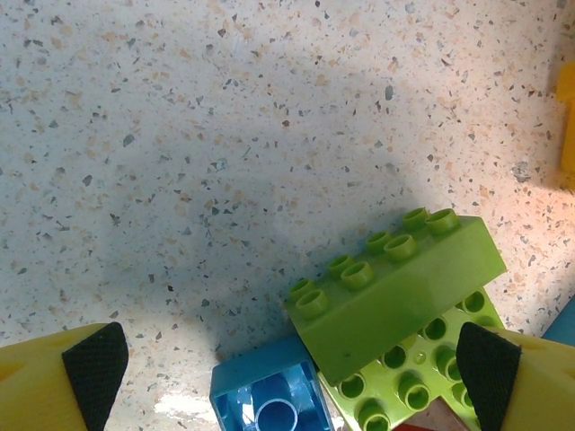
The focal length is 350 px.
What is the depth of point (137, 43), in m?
0.12
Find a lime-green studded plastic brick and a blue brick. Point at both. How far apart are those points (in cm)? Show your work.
Lime-green studded plastic brick: at (378, 295), depth ~ 9.9 cm
Blue brick: at (266, 390), depth ~ 10.9 cm
Gap in the image plane ~ 4.6 cm
Depth gap = 10.9 - 9.9 = 1.0 cm
Distance = sqrt(gap in the image plane**2 + depth gap**2) = sqrt(4.6**2 + 1.0**2) = 4.7 cm
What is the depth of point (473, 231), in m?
0.10
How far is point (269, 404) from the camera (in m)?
0.11
